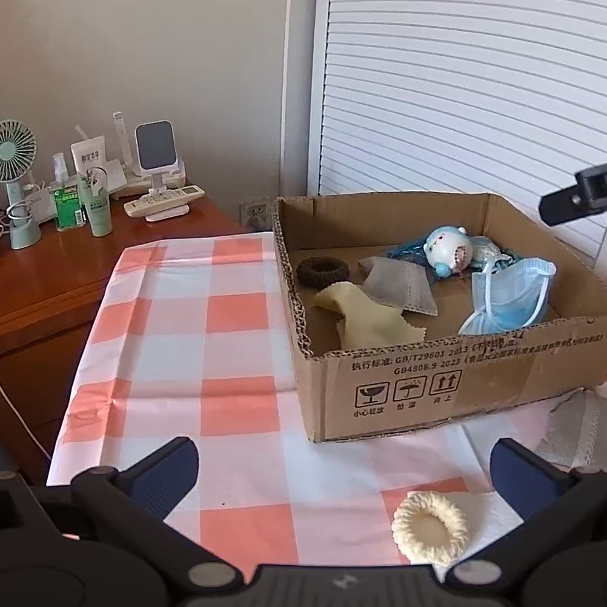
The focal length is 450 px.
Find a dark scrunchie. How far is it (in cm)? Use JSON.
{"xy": [324, 272], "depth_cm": 42.1}
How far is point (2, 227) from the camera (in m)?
0.562
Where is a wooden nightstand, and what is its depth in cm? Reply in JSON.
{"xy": [47, 274], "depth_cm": 53.8}
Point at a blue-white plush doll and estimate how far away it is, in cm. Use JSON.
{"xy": [447, 249], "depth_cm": 41.1}
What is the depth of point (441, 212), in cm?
48.0
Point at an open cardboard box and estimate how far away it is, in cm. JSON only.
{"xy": [447, 374], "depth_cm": 27.3}
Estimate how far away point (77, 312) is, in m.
0.515
